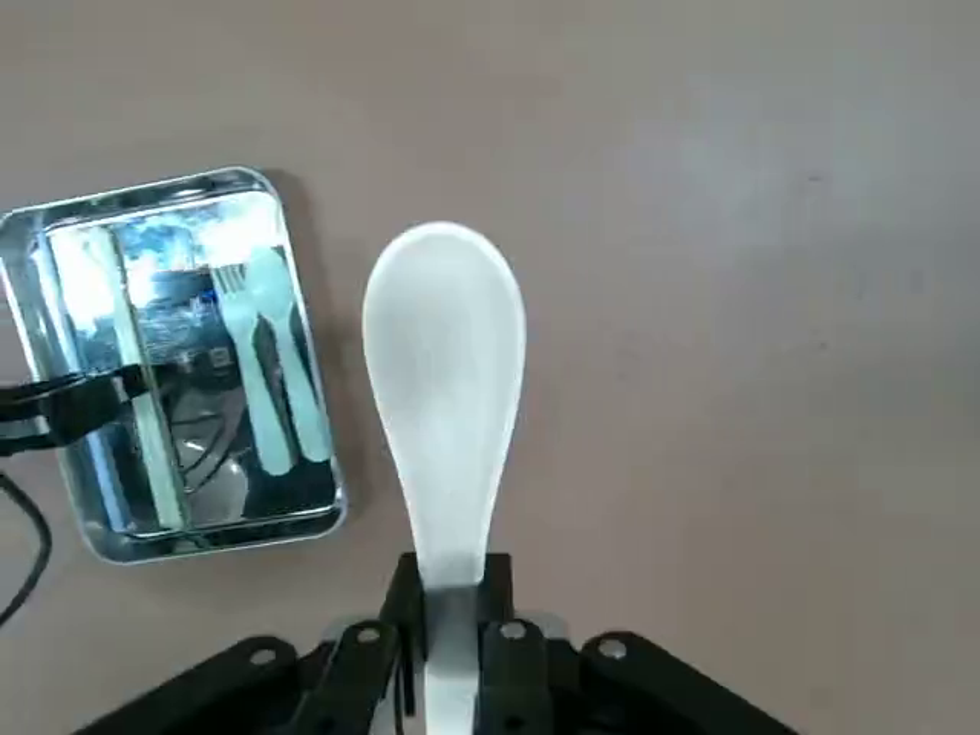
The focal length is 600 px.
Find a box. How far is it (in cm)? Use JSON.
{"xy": [153, 190], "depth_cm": 39.8}
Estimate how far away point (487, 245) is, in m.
0.14
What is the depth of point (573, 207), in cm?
40.1
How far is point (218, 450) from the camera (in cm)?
44.3
